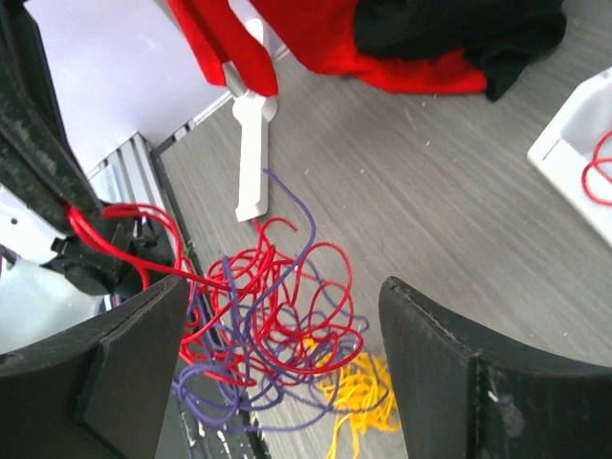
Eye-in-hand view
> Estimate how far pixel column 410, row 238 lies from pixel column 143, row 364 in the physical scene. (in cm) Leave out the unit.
32.5
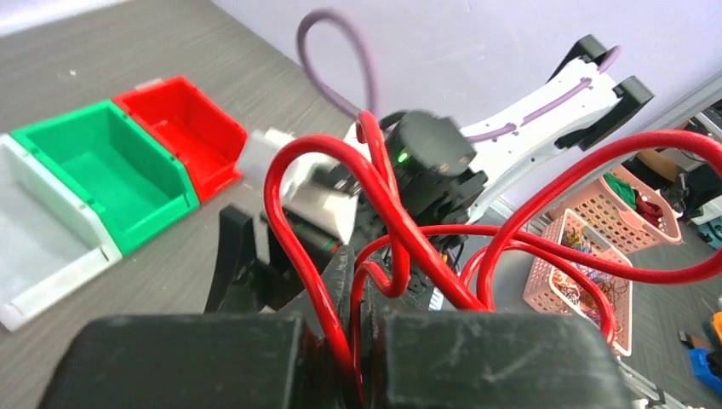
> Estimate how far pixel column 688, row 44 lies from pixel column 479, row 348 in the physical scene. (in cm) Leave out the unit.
85.3
